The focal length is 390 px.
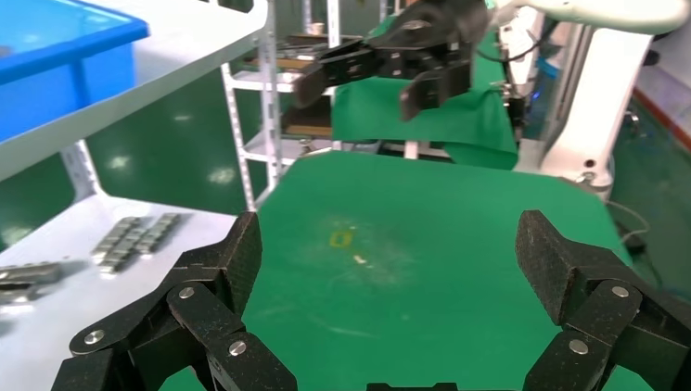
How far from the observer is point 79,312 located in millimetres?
615

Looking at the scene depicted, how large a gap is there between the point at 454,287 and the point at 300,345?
23.6cm

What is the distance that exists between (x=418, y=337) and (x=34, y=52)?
1.570 feet

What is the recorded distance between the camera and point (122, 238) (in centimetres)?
73.8

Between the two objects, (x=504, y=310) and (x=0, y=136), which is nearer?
(x=0, y=136)

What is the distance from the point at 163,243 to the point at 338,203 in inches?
12.86

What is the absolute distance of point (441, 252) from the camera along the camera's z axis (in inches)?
24.98

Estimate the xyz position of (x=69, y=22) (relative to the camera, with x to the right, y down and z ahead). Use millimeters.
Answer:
(-262, -164, 389)

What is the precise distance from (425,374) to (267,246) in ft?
0.988

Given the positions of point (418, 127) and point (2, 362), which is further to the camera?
point (418, 127)

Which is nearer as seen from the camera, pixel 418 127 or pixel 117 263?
pixel 117 263

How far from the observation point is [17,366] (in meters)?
0.552

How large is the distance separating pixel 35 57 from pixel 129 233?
0.519 metres

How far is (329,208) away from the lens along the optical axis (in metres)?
0.723

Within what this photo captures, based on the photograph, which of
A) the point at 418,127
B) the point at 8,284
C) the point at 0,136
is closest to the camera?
the point at 0,136

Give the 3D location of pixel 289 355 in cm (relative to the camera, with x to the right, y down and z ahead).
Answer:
(-6.7, 19.2, 48.2)

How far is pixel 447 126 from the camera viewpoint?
1.655 meters

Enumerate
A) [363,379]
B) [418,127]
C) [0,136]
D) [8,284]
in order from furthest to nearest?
[418,127]
[8,284]
[363,379]
[0,136]

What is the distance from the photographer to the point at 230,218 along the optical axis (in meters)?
0.781

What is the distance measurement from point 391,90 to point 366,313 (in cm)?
115.4

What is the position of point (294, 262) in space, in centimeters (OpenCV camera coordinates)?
(-7.8, 10.3, 60.6)

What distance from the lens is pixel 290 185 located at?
0.779 meters

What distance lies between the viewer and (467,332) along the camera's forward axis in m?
0.518
